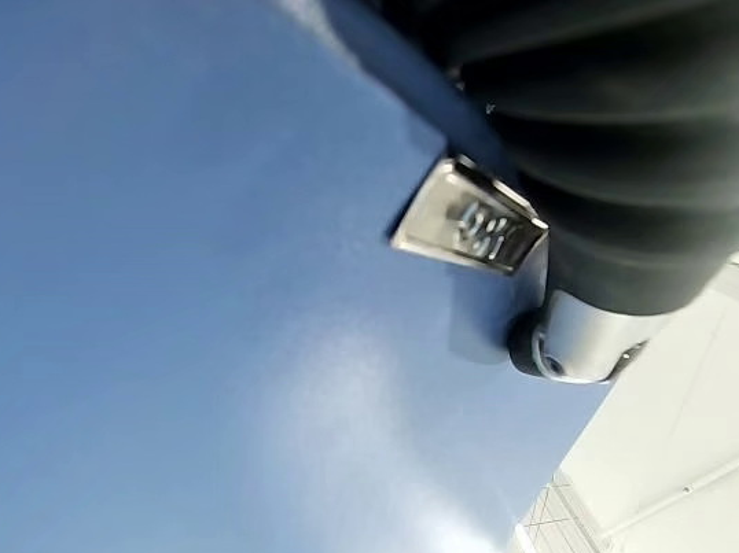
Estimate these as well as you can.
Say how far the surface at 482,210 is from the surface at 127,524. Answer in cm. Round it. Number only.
10
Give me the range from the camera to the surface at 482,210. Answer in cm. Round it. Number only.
9
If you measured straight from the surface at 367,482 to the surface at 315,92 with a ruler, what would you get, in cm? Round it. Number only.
10
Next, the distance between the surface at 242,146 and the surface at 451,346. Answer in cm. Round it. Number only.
7
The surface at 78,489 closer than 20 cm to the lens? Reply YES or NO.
YES
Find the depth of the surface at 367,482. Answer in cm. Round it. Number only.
11
